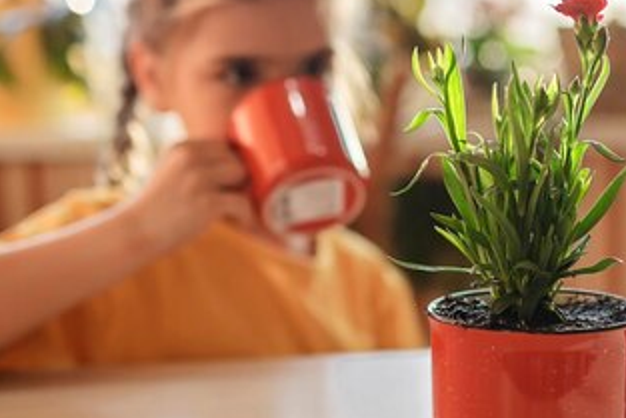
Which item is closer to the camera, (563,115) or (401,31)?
(563,115)

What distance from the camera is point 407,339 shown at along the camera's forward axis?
1.23 metres

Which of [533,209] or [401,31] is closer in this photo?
[533,209]

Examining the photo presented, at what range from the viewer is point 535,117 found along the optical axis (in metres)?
0.57

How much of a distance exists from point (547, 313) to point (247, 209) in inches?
16.0

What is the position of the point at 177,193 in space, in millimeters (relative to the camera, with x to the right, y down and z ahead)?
(-100, -12, 940)

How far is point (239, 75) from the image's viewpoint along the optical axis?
1136 mm

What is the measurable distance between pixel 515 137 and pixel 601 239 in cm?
142

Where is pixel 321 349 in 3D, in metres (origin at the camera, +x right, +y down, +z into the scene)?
(0.01, 0.13, 1.14)

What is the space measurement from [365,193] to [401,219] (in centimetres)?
90

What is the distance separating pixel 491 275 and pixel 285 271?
24.0 inches

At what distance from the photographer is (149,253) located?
0.94m

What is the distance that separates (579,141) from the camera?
571mm

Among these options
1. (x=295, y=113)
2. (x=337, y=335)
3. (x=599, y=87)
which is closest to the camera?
(x=599, y=87)

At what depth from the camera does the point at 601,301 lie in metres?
0.62

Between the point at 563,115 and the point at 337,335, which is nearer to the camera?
the point at 563,115

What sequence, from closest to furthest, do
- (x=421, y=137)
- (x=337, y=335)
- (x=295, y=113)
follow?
1. (x=295, y=113)
2. (x=337, y=335)
3. (x=421, y=137)

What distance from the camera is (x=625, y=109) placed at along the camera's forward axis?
1976 millimetres

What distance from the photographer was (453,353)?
584 millimetres

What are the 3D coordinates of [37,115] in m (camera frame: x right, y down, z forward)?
(-0.42, -0.14, 1.97)

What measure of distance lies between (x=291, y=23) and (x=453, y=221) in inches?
23.3

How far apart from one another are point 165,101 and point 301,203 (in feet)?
1.10

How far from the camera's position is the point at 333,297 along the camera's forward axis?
3.98 ft
